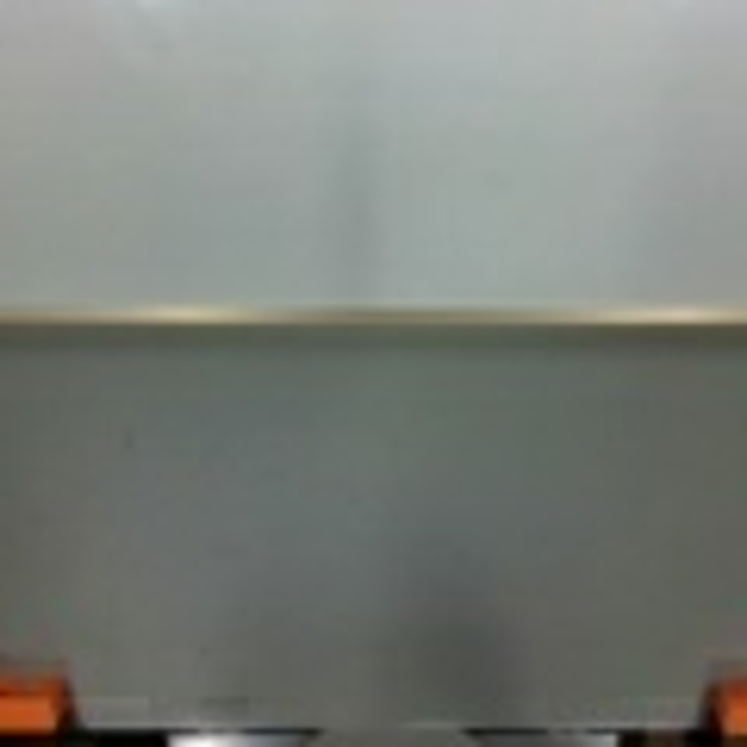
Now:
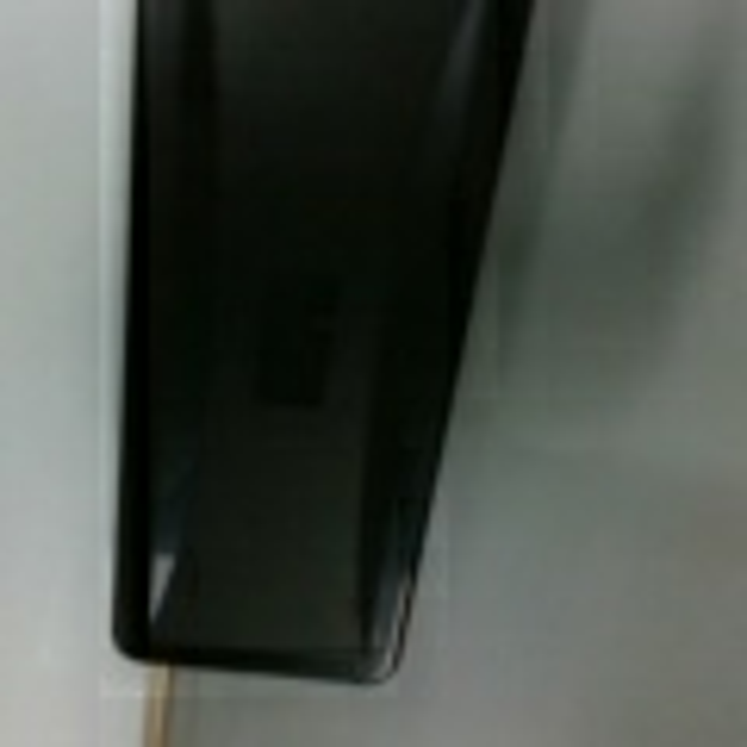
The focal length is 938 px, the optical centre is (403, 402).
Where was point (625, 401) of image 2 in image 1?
out of view
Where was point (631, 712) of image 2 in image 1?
out of view
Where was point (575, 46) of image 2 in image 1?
out of view
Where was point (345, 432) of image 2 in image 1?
out of view
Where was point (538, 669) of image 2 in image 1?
out of view
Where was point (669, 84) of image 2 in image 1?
out of view
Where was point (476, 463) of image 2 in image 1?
out of view
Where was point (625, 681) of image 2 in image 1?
out of view
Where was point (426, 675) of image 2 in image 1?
out of view
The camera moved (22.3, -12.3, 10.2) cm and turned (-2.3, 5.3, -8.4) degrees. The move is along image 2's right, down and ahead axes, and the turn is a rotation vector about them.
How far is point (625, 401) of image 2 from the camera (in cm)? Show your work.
Match in image 1: out of view, so can't triangulate
Estimated depth ~ 19.3 cm
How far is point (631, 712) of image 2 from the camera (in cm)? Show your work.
Match in image 1: out of view, so can't triangulate
Estimated depth ~ 22.1 cm
